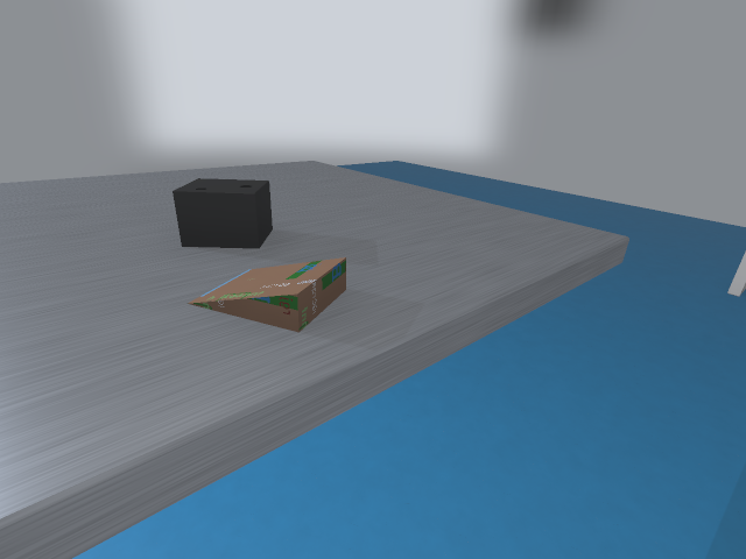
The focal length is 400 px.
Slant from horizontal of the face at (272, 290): 16 deg
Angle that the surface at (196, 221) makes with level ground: 90 deg
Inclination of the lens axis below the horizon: 24 deg
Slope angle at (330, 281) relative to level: 90 deg
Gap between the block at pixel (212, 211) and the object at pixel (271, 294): 1.8 inches
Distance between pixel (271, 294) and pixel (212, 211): 5.5 inches
